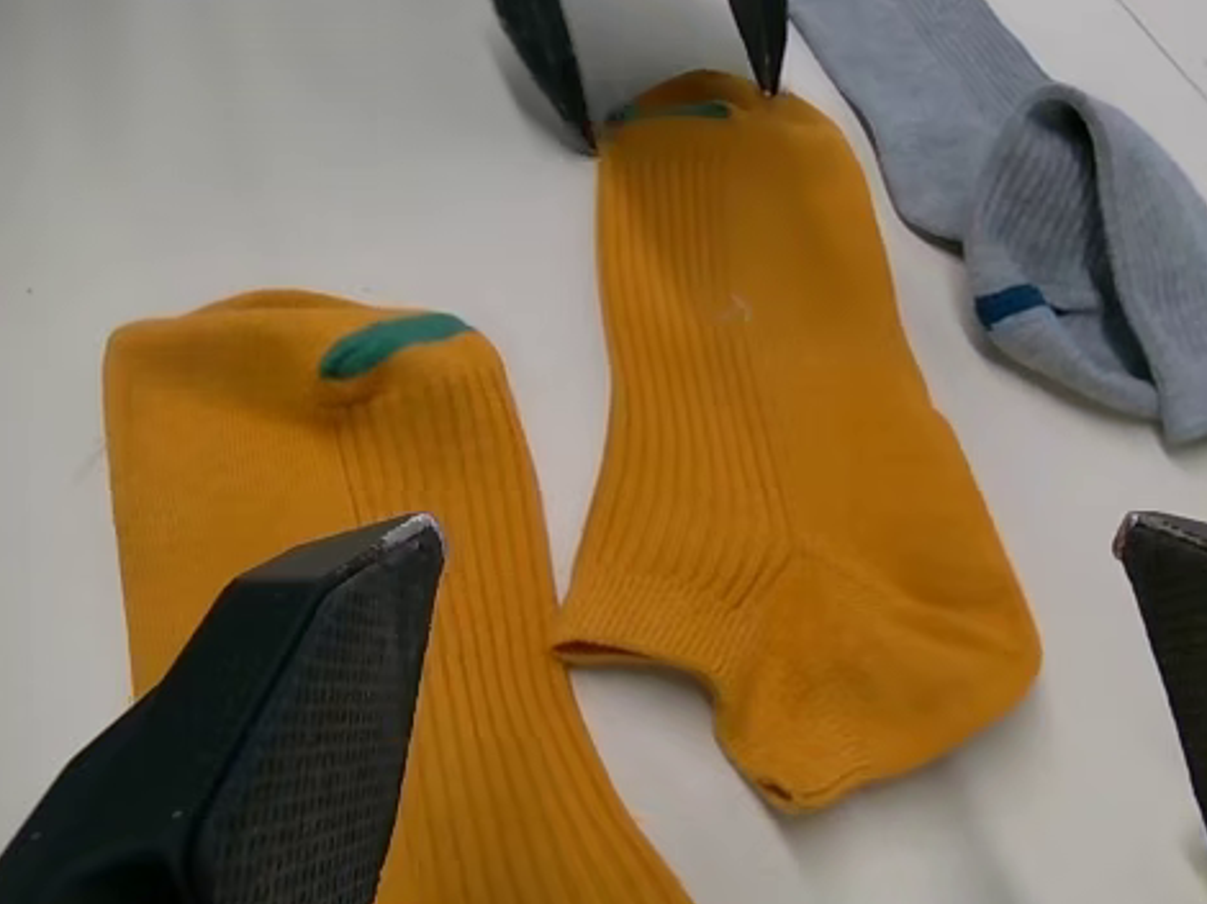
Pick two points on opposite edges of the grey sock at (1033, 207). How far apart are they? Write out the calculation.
Actual size ≈ 5.8 cm
Endpoints: (971, 282), (1115, 112)
Size in the image = √((1115 - 971)² + (282 - 112)²) = 223 px
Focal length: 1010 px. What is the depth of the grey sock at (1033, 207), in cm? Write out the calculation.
Depth = focal length × actual size / size in the image = 1010 × 5.8 / 223 = 26.3 cm
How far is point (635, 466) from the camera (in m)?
0.218
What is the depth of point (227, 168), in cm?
24.6
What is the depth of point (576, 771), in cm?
17.5
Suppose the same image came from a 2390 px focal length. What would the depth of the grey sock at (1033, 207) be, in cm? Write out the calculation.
Depth = focal length × actual size / size in the image = 2390 × 5.8 / 223 = 62.2 cm
